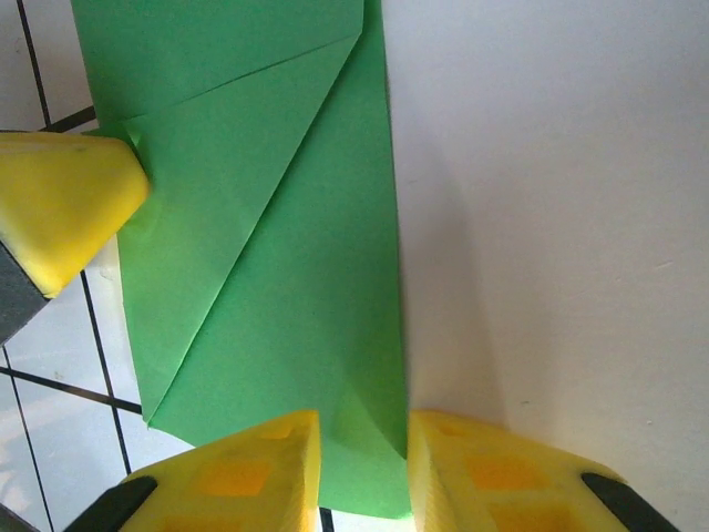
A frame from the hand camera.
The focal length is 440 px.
Q1. Does the spot at (x=451, y=386) fall at a range of less than 5 inches from the camera?
A1. Yep

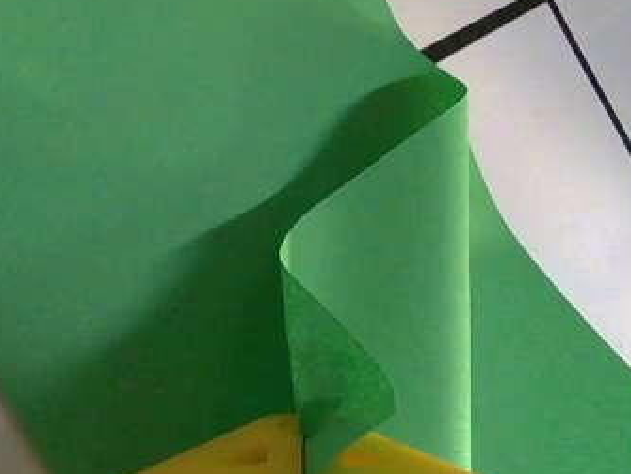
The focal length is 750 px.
Q2. Does the spot at (x=381, y=284) fall at a range of less than 10 inches from the camera?
A2. Yep

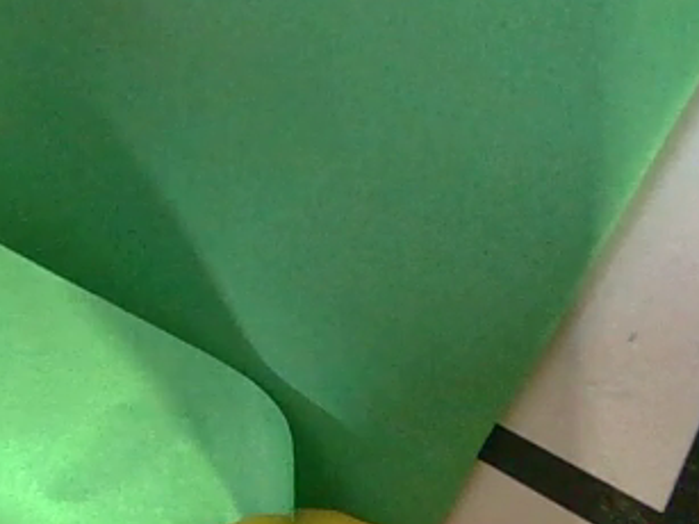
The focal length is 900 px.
Q3. Does the spot at (x=688, y=329) fall at a range of less than 6.1 inches from the camera?
A3. Yep

